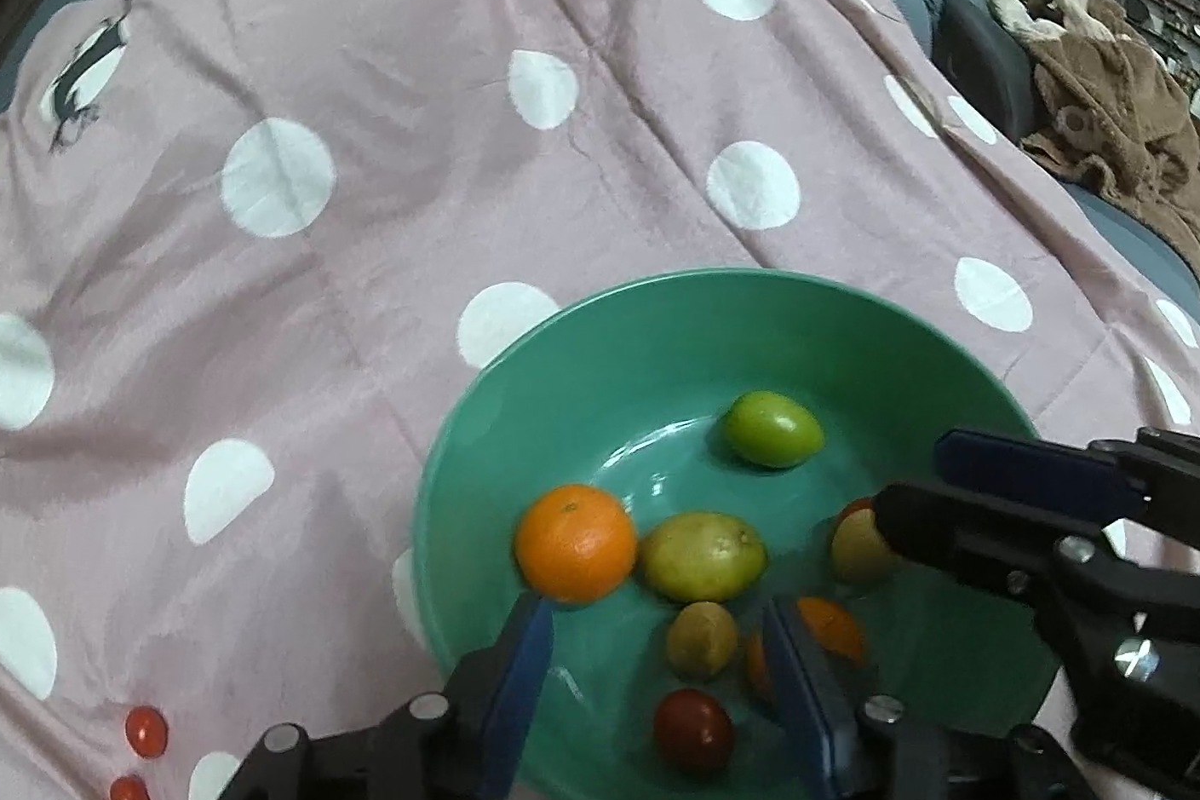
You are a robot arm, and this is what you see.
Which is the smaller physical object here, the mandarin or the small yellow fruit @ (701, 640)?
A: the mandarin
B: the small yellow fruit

B

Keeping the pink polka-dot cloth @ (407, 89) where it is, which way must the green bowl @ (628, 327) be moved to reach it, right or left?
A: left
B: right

A

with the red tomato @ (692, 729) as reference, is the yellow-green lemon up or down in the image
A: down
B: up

B

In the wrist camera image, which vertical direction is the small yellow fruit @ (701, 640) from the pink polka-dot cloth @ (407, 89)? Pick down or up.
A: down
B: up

A

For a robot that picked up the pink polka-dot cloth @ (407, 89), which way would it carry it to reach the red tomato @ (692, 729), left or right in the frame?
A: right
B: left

A

